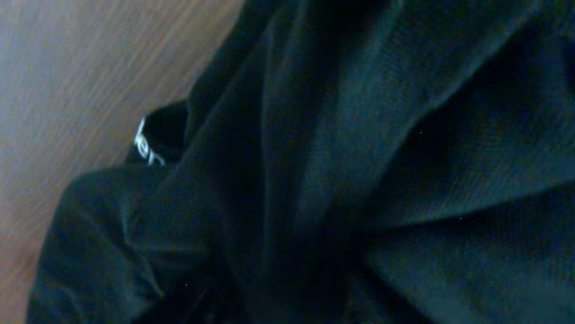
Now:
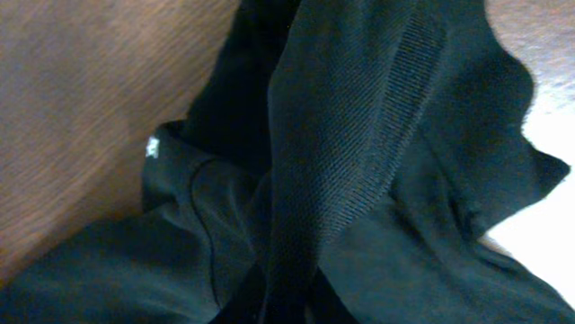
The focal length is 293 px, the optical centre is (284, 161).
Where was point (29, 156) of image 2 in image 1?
[48, 157]
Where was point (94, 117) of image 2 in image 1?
[101, 109]
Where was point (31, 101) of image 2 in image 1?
[42, 89]
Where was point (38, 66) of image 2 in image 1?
[41, 41]
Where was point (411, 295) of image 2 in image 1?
out of view
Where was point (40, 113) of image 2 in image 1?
[51, 105]
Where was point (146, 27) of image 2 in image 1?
out of view
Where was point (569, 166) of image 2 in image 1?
out of view
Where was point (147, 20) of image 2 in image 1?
out of view
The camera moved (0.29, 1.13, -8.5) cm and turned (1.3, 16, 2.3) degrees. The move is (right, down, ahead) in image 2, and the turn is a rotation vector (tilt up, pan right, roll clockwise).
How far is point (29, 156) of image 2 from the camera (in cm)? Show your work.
Same point in image 1: (48, 157)
Lens distortion: small
With the camera's turn undone = (48, 157) rotated by (-1.3, -16, -2.3) degrees = (-132, 178)
Shift in x = -132 - 29 = -161 px
Pixels from centre = -132 - 284 = -416 px
Depth = (focal length * move right - pixels from centre * move ahead) / shift = (293 * 0.29 - (-416) * (-8.5)) / (-161) = (84.97 - 3536) / (-161) = -3451.03 / (-161) = 21.4 cm
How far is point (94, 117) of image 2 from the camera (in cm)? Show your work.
Same point in image 1: (101, 109)
Lens distortion: small
With the camera's turn undone = (101, 109) rotated by (-1.3, -16, -2.3) degrees = (-43, 114)
Shift in x = -43 - 94 = -137 px
Pixels from centre = -43 - 284 = -327 px
Depth = (focal length * move right - pixels from centre * move ahead) / shift = (293 * 0.29 - (-327) * (-8.5)) / (-137) = (84.97 - 2779.5) / (-137) = -2694.53 / (-137) = 19.7 cm
